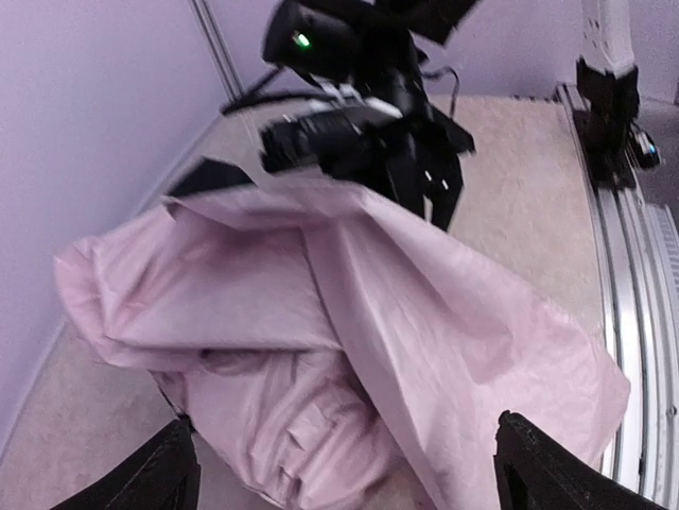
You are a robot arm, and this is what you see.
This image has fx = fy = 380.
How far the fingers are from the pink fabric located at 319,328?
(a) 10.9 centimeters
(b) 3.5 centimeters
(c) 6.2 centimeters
c
